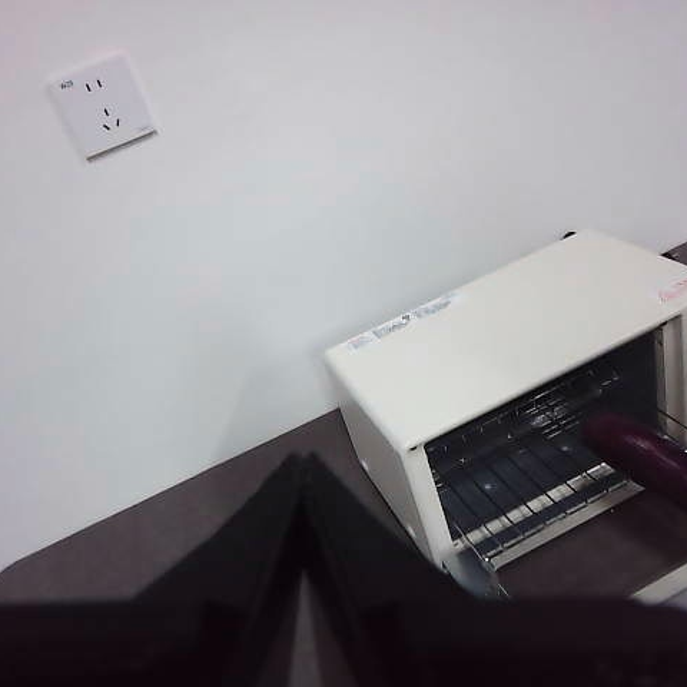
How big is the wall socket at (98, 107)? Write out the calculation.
True size ~ 8.6 cm
Endpoints: (66, 120), (139, 91)
Size in the image = sqrt((139 - 66)**2 + (120 - 91)**2) = 79 px
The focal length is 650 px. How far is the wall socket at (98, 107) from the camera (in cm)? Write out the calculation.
Depth = focal length * true size / size in the image = 650 * 8.6 / 79 = 70.8 cm
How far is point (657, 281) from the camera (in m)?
0.648
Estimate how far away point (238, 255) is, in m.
0.840
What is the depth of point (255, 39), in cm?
74.1
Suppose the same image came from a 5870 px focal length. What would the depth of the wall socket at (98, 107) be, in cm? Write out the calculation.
Depth = focal length * true size / size in the image = 5870 * 8.6 / 79 = 639.0 cm
